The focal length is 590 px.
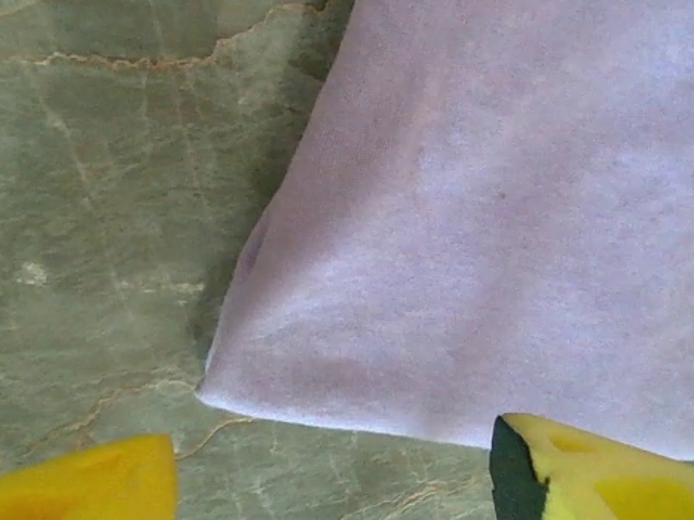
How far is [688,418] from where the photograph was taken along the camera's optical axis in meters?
0.199

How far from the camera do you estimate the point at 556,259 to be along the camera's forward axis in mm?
162

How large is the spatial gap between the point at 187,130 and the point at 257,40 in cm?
2.3

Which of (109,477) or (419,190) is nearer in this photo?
(109,477)

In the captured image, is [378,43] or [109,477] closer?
[109,477]

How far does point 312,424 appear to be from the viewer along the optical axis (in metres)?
0.148

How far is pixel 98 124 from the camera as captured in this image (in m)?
0.113

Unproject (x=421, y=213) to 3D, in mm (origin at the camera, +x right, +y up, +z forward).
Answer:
(18, 12, 143)

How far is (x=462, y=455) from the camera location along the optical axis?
182mm

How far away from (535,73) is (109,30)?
0.096 metres

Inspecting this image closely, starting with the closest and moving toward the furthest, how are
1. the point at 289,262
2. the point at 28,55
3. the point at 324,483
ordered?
1. the point at 28,55
2. the point at 289,262
3. the point at 324,483

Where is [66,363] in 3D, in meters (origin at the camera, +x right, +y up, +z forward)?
(-0.063, -0.023, 0.130)

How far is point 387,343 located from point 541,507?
3.26 inches

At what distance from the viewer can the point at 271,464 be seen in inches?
6.30

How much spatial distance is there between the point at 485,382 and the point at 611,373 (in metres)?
0.044

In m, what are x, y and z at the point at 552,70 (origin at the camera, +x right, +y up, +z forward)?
(0.049, 0.046, 0.140)

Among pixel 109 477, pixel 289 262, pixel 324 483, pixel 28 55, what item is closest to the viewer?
pixel 109 477

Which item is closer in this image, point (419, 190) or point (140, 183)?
point (140, 183)

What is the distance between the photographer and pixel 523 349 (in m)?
0.171

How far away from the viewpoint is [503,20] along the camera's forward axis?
0.131 m

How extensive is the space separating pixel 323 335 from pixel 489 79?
0.242ft

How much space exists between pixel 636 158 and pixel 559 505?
117 mm

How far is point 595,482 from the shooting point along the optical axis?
7.2 cm
